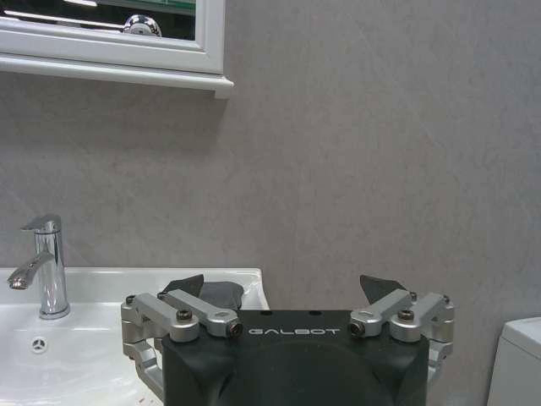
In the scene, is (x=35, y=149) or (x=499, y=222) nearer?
(x=35, y=149)

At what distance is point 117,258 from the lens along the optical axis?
69.2 centimetres

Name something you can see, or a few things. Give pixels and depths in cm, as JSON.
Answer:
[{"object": "towel", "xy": [222, 292], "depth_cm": 64.9}]

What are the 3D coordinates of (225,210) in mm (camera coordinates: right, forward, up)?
(-88, 715, -10)

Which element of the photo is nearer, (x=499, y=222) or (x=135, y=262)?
(x=135, y=262)

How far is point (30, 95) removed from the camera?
61.4 centimetres

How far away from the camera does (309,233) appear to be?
760mm

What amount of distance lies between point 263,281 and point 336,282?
6.97 inches

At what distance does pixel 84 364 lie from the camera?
573mm

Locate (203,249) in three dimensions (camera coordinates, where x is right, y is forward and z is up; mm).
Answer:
(-137, 722, -96)

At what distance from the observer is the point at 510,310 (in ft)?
2.899

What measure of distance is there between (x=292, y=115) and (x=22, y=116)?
525mm

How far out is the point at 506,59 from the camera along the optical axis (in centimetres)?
76.9

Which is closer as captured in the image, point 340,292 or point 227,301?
point 227,301

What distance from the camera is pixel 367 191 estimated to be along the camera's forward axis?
76.6 cm

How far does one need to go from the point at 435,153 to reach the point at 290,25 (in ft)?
1.452

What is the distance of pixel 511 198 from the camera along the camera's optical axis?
83.0 centimetres

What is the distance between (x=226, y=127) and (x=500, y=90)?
2.153 feet
